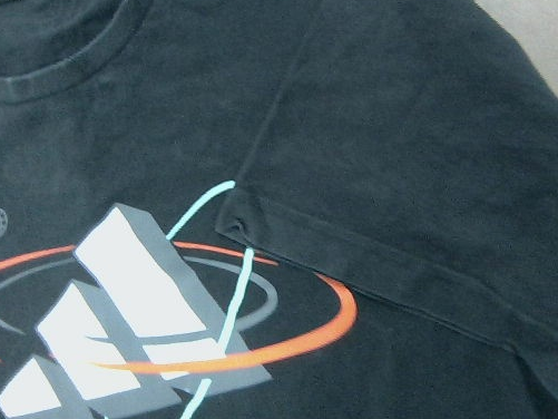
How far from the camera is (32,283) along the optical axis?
30.9cm

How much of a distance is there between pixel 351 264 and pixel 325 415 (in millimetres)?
74

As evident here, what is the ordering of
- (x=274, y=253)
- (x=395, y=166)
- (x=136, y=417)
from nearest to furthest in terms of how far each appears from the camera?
(x=395, y=166)
(x=274, y=253)
(x=136, y=417)

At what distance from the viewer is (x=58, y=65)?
0.988 feet

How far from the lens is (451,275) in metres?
0.231

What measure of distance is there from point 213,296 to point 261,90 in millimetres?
112

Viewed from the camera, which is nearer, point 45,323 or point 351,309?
point 351,309

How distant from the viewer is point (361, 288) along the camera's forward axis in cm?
24.9

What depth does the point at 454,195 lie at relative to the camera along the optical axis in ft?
0.750

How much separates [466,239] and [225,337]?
0.131 m

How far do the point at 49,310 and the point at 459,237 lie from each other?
0.230 m

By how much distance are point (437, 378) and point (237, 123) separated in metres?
0.161

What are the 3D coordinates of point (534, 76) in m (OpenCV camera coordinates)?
(0.109, -0.057, 0.211)

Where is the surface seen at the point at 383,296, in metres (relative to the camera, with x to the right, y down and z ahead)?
(0.050, 0.042, 0.245)

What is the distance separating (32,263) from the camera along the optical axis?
31.0 cm

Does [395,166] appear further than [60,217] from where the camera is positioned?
No

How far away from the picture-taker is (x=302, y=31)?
268 mm

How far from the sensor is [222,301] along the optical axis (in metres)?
0.273

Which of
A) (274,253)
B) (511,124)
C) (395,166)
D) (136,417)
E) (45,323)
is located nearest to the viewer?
(511,124)

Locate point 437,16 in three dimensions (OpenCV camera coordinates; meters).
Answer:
(0.073, -0.090, 0.232)

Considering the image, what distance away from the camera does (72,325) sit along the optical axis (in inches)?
11.80

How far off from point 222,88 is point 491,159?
14.5 cm
